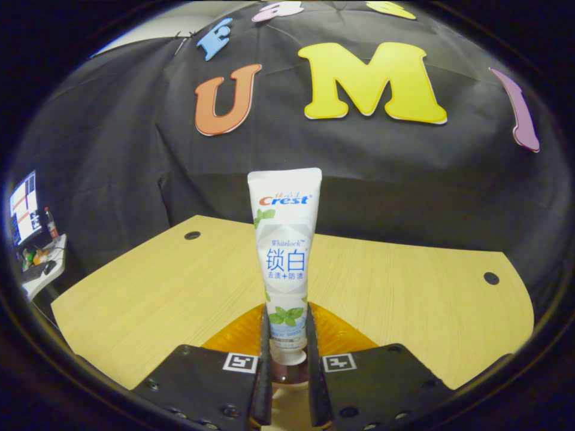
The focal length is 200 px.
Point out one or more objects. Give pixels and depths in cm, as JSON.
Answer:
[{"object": "toothpaste", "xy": [284, 251], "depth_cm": 10.1}]

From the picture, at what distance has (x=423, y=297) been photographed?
27.6cm

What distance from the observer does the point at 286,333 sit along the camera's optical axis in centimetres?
10.5

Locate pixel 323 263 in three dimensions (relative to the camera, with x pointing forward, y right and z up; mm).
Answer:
(430, 85, -128)

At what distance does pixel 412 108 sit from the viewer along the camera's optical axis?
330mm

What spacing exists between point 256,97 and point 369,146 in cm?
37.6

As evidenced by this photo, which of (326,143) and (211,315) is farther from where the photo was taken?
(326,143)

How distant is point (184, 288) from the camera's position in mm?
350

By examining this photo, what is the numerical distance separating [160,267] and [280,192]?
1.645 feet

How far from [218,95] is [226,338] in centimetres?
71.9

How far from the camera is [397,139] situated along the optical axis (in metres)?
0.385

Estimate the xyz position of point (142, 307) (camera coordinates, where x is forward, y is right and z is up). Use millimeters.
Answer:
(274, -309, -219)

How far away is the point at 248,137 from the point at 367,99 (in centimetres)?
37.0

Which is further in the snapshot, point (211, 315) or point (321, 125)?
point (321, 125)

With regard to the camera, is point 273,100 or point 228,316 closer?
point 228,316

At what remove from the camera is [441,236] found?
16.52 inches

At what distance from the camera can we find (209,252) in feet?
1.604

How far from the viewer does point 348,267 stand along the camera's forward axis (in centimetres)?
40.6
